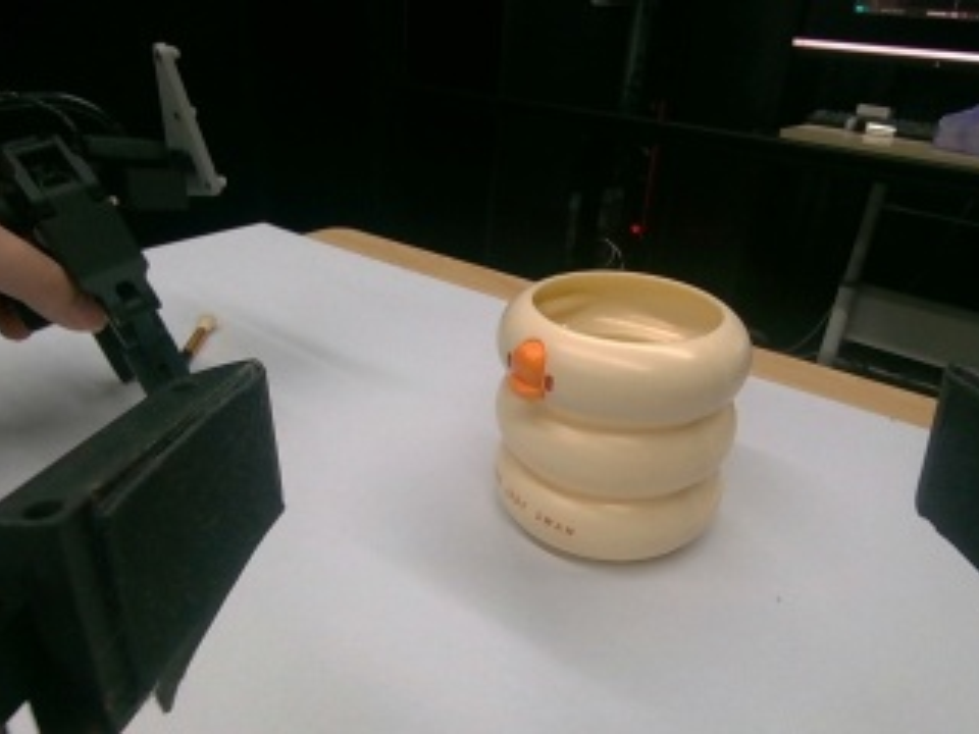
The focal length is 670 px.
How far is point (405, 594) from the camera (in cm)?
25.5
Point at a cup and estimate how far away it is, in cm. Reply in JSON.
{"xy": [616, 414], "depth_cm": 23.8}
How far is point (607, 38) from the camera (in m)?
1.817
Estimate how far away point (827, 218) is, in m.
1.787
